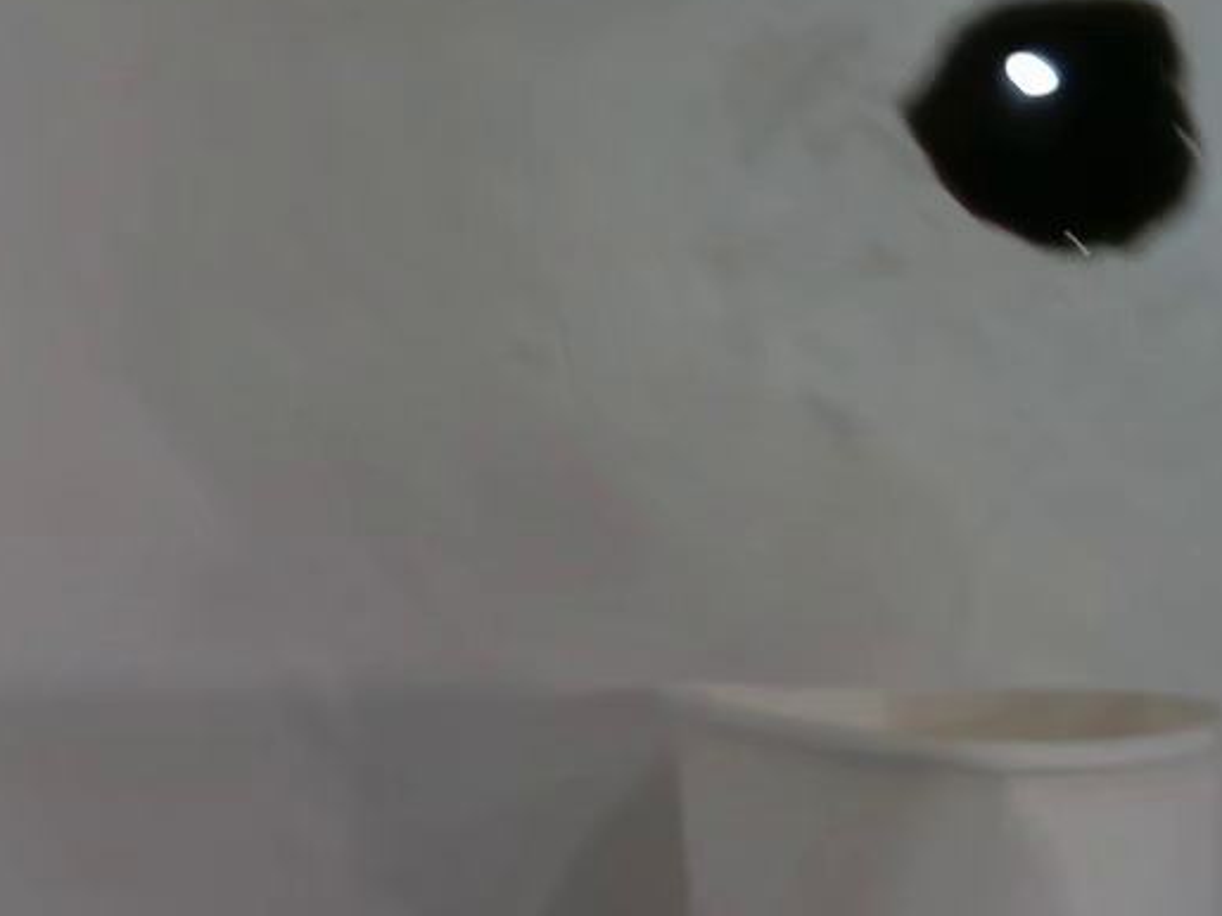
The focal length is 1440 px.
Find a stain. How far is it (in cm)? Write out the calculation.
Location: (1054, 117)
Endpoints: (913, 135), (1190, 113)
Apparent size = √((1190 − 913)² + (135 − 113)²) = 278 px
True size ≈ 4.6 cm
Distance = focal length × true size / apparent size = 1440 × 4.6 / 278 = 23.8 cm
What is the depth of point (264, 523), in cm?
22.9
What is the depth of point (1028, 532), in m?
0.223
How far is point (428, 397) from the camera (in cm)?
23.5
